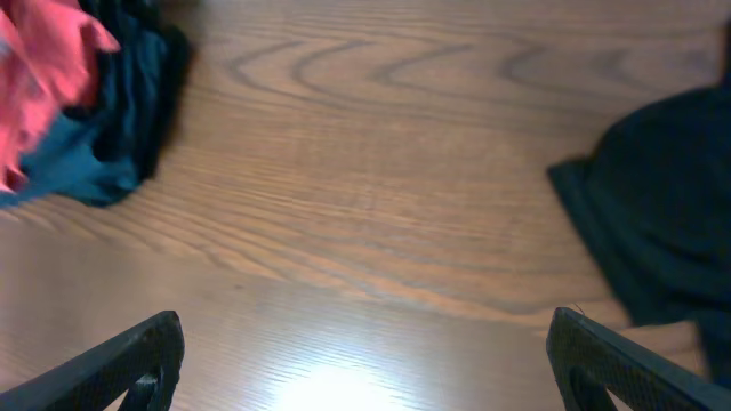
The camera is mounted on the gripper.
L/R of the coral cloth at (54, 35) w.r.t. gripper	Left
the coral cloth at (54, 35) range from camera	0.36 metres
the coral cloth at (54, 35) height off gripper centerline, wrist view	0.07 metres up
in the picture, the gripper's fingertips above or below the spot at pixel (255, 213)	Below
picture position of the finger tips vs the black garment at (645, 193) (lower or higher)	Lower
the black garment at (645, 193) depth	0.32 metres
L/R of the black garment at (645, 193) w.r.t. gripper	Right
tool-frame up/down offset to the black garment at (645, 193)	0.05 metres down
